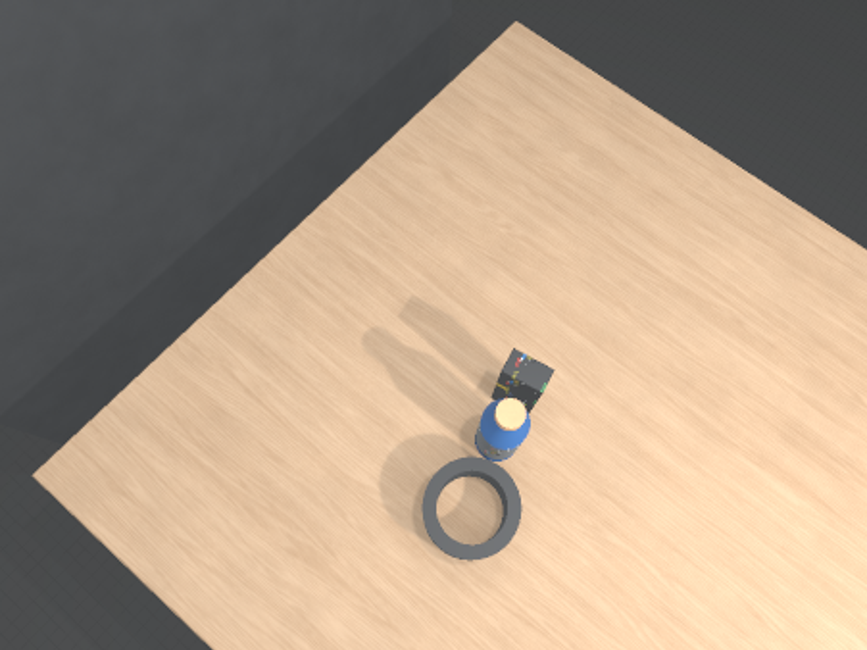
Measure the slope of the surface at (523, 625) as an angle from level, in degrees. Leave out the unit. 0
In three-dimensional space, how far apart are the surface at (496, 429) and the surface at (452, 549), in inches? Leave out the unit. 5.4
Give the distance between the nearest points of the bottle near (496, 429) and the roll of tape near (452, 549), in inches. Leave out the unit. 0.3
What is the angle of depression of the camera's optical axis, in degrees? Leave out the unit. 69
